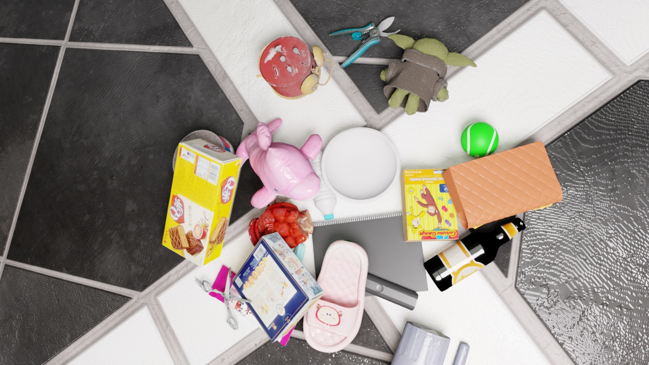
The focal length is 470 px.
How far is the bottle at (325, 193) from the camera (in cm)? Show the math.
Opposite edges: (313, 160), (330, 219)
True size parallel to the image plane ≈ 12.2 cm
Size in the image = √((330 − 313)² + (219 − 160)²) = 61 px
Distance from the camera = focal length × true size / size in the image = 470 × 12.2 / 61 = 94.0 cm
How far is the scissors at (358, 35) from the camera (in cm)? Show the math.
Opposite edges: (341, 67), (394, 17)
True size parallel to the image plane ≈ 15.1 cm
Size in the image = √((394 − 341)² + (67 − 17)²) = 73 px
Distance from the camera = focal length × true size / size in the image = 470 × 15.1 / 73 = 97.2 cm
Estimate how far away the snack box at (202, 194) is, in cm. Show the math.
Opposite edges: (210, 143), (186, 259)
True size parallel to the image plane ≈ 23.5 cm
Size in the image = √((210 − 186)² + (259 − 143)²) = 118 px
Distance from the camera = focal length × true size / size in the image = 470 × 23.5 / 118 = 93.6 cm
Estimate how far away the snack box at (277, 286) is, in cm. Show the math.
Opposite edges: (250, 253), (301, 318)
True size parallel to the image plane ≈ 15.0 cm
Size in the image = √((301 − 250)² + (318 − 253)²) = 83 px
Distance from the camera = focal length × true size / size in the image = 470 × 15.0 / 83 = 84.9 cm
